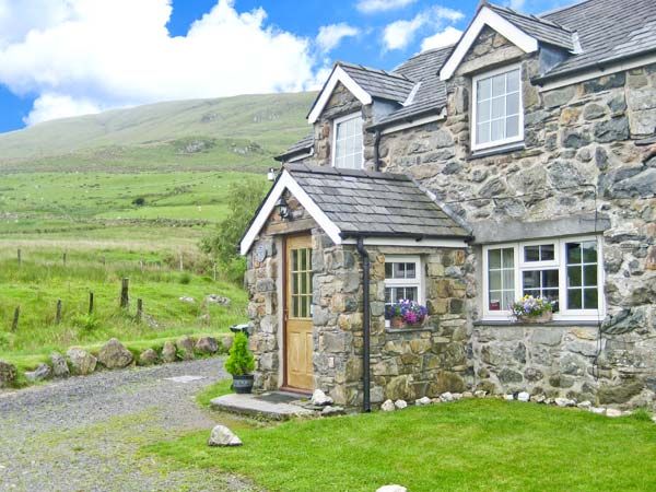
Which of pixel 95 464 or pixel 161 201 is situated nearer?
pixel 95 464

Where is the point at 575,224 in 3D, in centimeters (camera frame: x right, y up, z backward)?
(378, 33, -1099)

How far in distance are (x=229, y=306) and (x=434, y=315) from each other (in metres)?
16.9

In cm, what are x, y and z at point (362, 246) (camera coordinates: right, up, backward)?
(54, -1, -1122)

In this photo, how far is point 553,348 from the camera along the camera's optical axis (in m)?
11.3

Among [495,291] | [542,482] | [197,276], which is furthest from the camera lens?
[197,276]

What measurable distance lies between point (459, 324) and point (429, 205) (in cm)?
219

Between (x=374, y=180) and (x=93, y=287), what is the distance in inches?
622

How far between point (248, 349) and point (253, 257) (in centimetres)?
176

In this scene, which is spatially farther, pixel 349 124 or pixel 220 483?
pixel 349 124

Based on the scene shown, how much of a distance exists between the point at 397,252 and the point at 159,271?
21082mm

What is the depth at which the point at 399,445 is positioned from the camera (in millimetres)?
9008

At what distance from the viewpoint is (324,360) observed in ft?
37.5

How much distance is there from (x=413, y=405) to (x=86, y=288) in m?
16.8

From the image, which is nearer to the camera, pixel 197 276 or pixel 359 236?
pixel 359 236

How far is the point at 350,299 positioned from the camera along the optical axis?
11.1 m

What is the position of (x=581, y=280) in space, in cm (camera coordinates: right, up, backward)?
(393, -53, -1119)

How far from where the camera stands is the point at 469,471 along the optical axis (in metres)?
7.77

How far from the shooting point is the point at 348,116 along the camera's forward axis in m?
15.2

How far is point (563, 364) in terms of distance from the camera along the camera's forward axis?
11.2 m

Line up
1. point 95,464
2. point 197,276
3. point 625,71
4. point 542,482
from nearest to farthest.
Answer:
point 542,482 < point 95,464 < point 625,71 < point 197,276

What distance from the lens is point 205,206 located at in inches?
2815

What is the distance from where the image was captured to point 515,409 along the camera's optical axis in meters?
10.9
